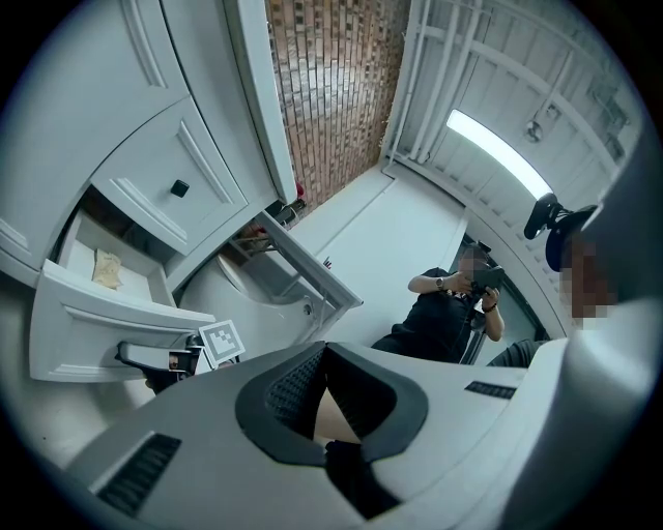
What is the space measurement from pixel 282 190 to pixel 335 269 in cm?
94.6

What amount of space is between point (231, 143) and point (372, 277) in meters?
1.24

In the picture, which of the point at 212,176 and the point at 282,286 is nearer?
the point at 212,176

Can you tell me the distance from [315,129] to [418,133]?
1358 millimetres

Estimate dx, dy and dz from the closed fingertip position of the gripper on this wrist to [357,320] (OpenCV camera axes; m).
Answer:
(0.191, 0.404, 1.050)

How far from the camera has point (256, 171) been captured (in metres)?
0.33

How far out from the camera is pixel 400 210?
1545mm

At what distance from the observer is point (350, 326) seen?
1140mm

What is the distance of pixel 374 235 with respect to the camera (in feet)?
4.68

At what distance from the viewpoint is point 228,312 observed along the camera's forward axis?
501mm

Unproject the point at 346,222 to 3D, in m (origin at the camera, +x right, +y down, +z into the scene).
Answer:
(0.137, -0.375, 1.459)

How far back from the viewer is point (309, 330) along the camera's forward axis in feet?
2.14

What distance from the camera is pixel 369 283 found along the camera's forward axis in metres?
1.27

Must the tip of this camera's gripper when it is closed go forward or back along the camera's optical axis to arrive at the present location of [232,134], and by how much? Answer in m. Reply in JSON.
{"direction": "forward", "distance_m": 0.120}

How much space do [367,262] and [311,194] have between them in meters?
0.76

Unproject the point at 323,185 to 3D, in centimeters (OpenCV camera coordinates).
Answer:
(-7.3, -66.7, 129.9)

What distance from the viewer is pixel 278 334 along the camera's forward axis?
0.58 metres

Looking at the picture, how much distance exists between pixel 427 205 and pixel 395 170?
2.018ft

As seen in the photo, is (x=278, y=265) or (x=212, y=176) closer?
(x=212, y=176)

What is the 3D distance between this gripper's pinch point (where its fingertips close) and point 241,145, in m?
0.39

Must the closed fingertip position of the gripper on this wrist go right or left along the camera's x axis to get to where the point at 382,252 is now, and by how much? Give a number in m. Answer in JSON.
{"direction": "right", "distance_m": 0.449}

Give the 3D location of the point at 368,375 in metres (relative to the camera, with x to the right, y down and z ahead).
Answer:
(0.017, 0.053, 0.063)

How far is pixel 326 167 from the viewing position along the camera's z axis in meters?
1.15

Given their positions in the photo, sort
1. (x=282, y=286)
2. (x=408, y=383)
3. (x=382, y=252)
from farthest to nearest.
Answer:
(x=382, y=252) > (x=282, y=286) > (x=408, y=383)

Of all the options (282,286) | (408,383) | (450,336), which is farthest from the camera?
(282,286)

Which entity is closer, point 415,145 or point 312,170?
point 312,170

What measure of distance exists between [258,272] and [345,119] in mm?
1244
